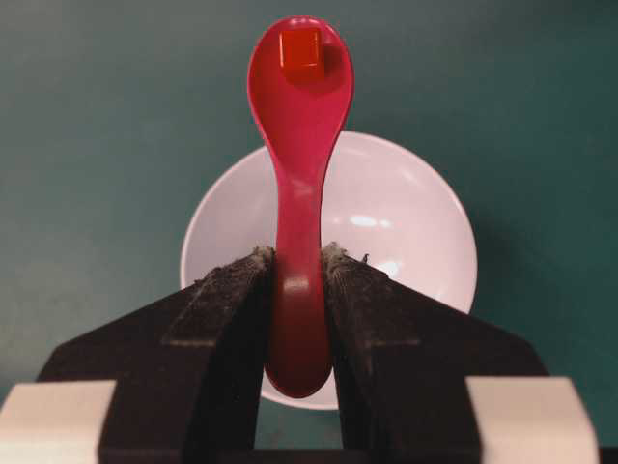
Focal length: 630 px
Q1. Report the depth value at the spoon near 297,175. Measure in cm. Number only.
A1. 16.8

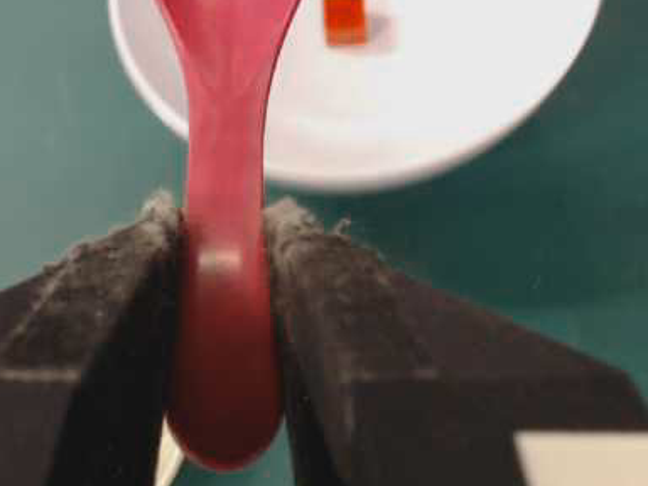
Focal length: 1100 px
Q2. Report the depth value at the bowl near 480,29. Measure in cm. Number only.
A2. 38.4

